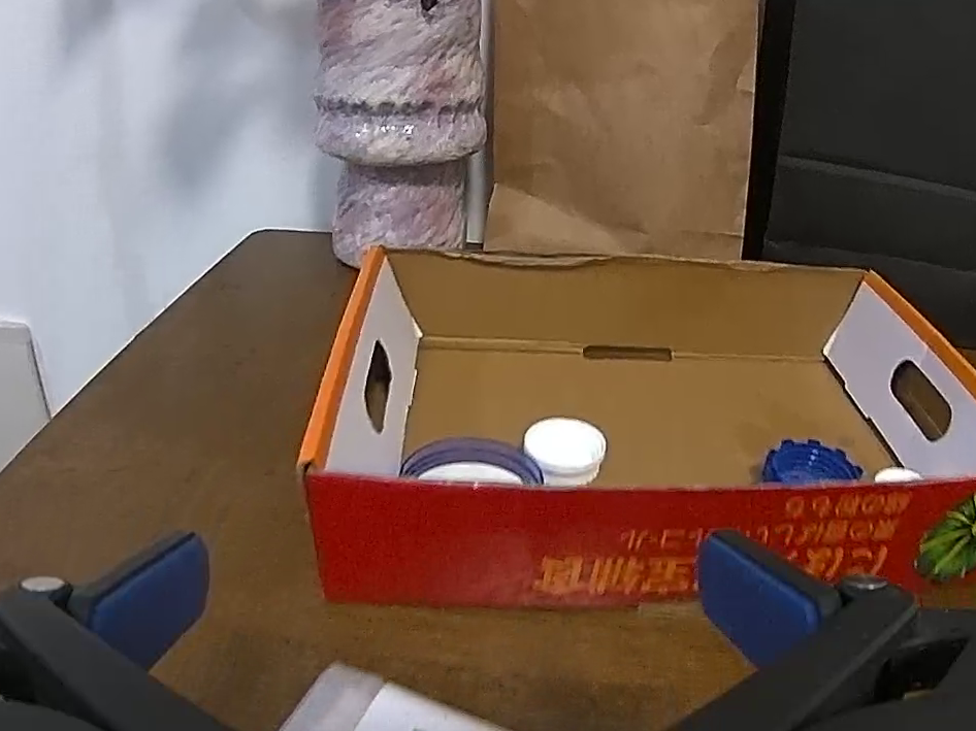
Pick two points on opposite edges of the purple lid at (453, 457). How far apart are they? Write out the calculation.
Physical span ≈ 6.1 cm
Edges: (408, 455), (535, 463)
Span in the image = √((535 − 408)² + (463 − 455)²) = 127 px
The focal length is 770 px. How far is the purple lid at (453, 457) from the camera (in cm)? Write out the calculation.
Depth = focal length × physical span ÷ span in the image = 770 × 6.1 ÷ 127 = 37.0 cm
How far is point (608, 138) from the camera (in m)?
0.566
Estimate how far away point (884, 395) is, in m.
0.416
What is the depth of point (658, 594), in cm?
29.7
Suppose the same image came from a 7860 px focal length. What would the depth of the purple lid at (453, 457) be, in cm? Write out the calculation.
Depth = focal length × physical span ÷ span in the image = 7860 × 6.1 ÷ 127 = 377.5 cm
